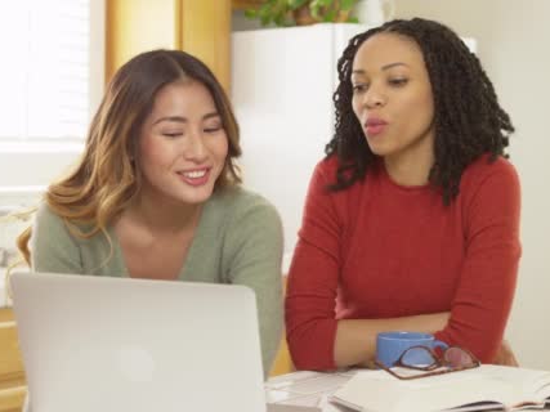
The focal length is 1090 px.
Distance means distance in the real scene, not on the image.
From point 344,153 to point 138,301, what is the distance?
0.98 m

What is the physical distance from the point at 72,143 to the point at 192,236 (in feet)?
6.11

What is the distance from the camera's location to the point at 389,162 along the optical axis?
6.86 feet

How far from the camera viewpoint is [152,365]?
124 centimetres

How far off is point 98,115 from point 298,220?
70.8 inches

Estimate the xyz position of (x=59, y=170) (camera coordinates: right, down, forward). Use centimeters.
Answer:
(-74, -12, 375)

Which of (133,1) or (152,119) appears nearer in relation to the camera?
(152,119)

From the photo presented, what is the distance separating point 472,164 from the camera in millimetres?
2060

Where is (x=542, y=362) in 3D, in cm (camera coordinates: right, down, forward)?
(96, 56, 395)

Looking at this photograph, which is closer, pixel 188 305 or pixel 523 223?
pixel 188 305

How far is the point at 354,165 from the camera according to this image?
6.95 ft

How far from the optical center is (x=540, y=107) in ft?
12.9

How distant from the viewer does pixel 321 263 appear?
2.02 m

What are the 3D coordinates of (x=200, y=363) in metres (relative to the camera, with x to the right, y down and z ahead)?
(-0.08, 0.18, 1.23)

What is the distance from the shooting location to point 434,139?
2.06 metres

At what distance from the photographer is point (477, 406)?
56.6 inches

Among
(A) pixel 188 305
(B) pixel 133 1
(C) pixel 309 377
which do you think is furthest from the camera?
(B) pixel 133 1

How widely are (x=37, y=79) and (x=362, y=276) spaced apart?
1.93 m

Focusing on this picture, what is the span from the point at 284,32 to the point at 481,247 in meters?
1.97

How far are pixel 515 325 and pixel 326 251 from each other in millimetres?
2167

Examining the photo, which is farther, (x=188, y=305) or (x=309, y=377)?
(x=309, y=377)

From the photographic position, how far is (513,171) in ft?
6.73

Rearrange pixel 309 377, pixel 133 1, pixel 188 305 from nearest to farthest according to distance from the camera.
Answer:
pixel 188 305, pixel 309 377, pixel 133 1
